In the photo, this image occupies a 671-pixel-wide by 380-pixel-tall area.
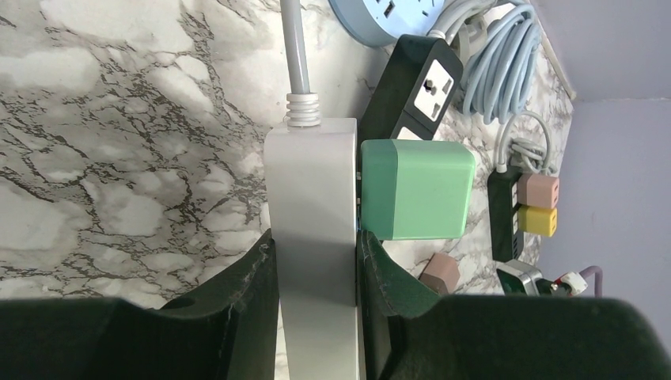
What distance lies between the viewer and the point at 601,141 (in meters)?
0.743

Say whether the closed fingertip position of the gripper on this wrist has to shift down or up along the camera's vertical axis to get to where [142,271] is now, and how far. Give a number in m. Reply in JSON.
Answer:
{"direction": "down", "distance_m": 0.022}

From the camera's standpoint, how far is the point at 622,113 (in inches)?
28.68

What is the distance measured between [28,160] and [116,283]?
0.224 ft

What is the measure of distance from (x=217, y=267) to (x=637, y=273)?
820 mm

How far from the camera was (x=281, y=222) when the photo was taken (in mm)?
122

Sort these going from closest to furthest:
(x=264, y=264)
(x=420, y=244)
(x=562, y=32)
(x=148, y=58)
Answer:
(x=264, y=264) < (x=148, y=58) < (x=420, y=244) < (x=562, y=32)

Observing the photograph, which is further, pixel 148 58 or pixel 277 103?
pixel 277 103

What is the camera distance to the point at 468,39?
0.296 metres

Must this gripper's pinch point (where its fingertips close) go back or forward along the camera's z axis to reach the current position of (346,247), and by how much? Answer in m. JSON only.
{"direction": "back", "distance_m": 0.023}

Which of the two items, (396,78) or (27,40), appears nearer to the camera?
(27,40)

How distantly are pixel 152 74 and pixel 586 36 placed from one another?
64.8cm

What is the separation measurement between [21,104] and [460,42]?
297 millimetres

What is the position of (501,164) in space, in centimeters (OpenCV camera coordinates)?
(22.6, -4.1, 47.6)

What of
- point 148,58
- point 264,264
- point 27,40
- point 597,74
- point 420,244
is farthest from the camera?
point 597,74

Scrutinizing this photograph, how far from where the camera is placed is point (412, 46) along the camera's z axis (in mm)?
237

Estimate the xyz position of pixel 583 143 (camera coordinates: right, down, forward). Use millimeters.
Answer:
(551, -113, 764)

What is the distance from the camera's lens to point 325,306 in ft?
0.446

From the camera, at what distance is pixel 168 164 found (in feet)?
0.586

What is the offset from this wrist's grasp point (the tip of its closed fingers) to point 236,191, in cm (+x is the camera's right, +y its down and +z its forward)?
(-5.5, -2.0, 6.0)

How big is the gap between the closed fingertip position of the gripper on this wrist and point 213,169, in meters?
0.087

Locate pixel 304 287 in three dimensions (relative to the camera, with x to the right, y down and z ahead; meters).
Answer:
(-0.013, 0.036, 0.133)

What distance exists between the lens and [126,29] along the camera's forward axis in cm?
15.6

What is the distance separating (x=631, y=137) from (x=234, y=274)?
35.57 inches

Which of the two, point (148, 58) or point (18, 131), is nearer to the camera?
point (18, 131)

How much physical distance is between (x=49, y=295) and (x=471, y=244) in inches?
17.85

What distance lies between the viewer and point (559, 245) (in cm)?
76.2
